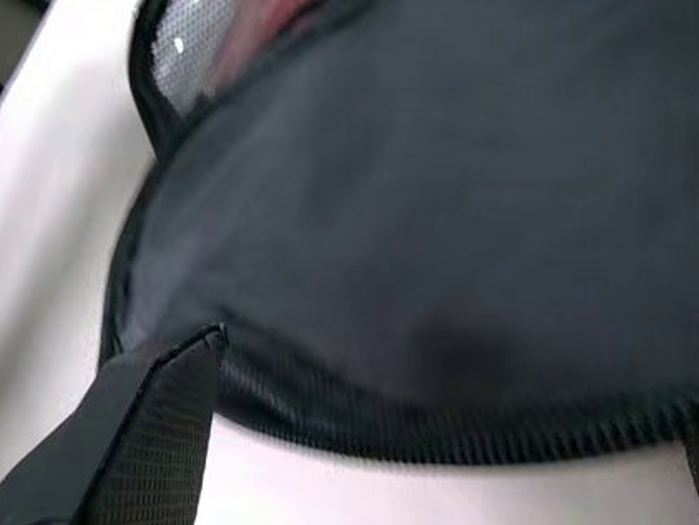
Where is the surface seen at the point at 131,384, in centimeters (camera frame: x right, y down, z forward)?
(-2.6, 1.4, 7.8)

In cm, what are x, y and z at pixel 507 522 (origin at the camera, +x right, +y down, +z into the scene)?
(3.1, 5.0, 12.4)

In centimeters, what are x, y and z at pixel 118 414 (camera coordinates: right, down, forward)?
(-2.5, 1.7, 7.2)

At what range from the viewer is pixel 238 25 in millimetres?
283

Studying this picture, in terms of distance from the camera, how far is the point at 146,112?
28.8cm

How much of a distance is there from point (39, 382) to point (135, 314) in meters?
0.18

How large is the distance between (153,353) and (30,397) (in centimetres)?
27.3

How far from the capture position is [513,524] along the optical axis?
0.12 metres

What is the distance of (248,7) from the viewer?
0.28m

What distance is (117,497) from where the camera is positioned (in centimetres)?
6.5

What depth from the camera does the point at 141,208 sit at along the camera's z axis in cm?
21.8

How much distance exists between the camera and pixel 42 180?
43.1 centimetres

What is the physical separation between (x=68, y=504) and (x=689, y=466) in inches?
3.14

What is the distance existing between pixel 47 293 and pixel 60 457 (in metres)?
0.31

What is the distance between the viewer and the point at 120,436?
0.226 feet

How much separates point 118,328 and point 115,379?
0.354 ft

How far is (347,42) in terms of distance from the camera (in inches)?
7.27
